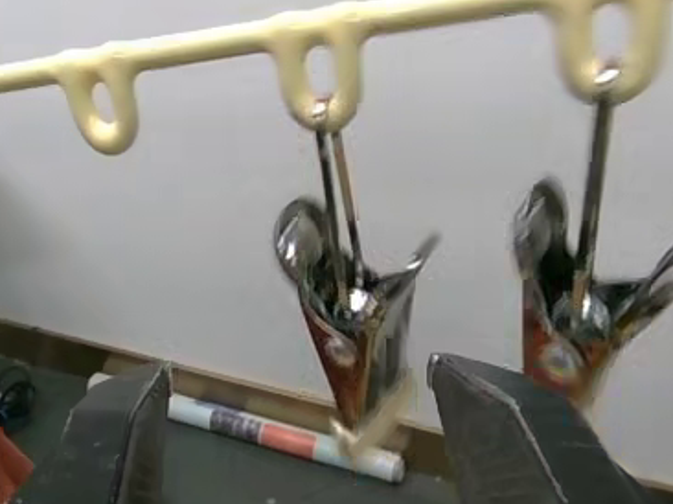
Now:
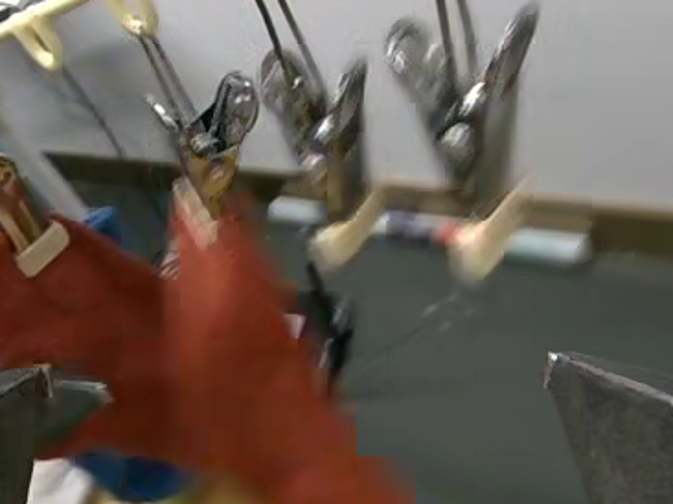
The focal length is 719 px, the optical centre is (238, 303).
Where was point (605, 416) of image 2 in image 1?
on the gripper
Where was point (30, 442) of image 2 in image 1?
on the gripper
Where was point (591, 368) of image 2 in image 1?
on the gripper
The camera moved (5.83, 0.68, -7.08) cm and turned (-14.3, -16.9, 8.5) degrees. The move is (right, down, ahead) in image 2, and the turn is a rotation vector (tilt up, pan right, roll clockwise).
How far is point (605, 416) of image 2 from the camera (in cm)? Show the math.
Match in image 1: it moves with the camera, so can't triangulate
Depth by eye ≈ 9.1 cm
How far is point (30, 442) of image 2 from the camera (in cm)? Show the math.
Match in image 1: it moves with the camera, so can't triangulate
Depth by eye ≈ 9.6 cm
